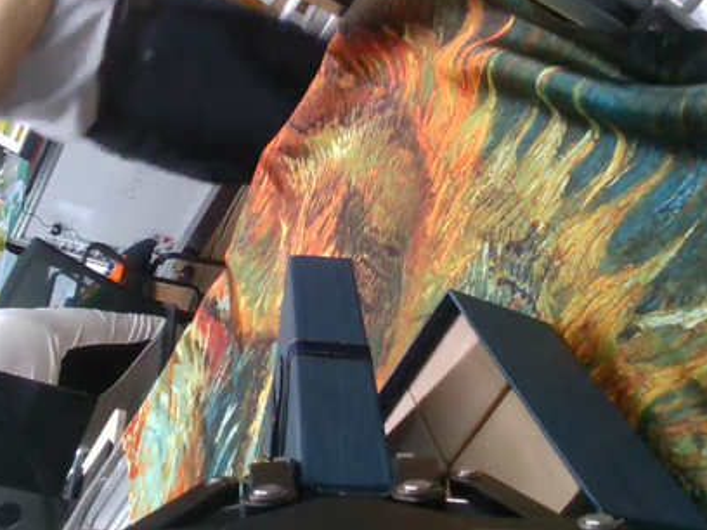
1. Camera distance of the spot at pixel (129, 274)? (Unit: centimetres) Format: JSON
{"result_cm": 290.4}
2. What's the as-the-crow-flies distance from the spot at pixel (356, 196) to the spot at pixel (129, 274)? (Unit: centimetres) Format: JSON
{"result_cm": 238.9}
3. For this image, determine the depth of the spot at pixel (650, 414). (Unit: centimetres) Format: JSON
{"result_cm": 36.7}
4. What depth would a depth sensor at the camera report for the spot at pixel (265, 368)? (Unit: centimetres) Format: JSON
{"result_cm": 72.5}
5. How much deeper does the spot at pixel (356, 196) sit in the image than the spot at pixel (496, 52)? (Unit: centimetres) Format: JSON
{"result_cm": 14.7}
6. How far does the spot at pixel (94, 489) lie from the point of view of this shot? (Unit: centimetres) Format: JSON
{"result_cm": 103.1}
